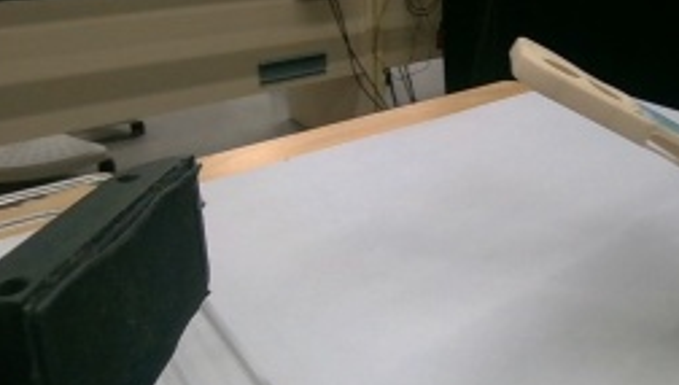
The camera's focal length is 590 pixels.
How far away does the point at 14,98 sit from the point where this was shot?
In camera coordinates, the point at 14,98 has a depth of 54.3 in.

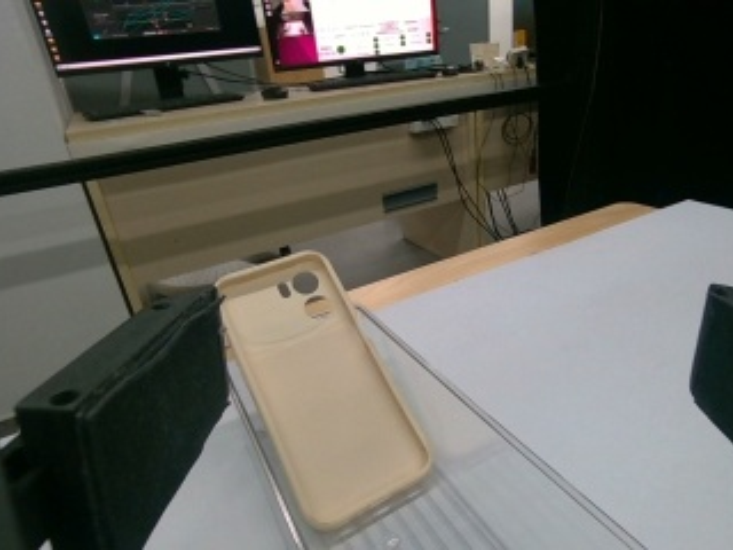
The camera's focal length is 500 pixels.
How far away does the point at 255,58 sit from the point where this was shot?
In camera coordinates, the point at 255,58 has a depth of 67.8 in.

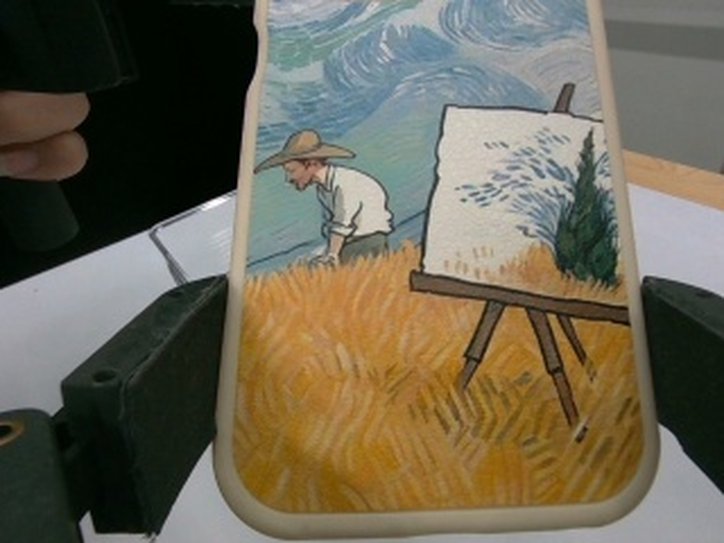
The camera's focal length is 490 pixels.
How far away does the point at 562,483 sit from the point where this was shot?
In camera coordinates, the point at 562,483 has a depth of 3.1 in.

